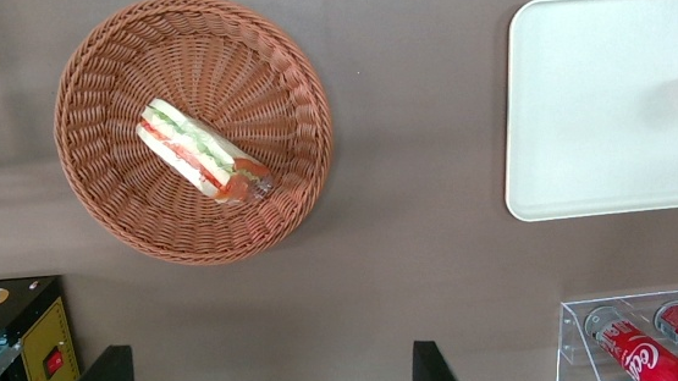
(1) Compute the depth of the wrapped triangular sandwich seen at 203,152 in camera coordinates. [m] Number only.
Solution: 0.464
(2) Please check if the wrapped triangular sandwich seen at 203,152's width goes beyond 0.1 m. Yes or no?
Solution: no
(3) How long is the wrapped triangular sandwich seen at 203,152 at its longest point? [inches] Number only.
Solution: 6.4
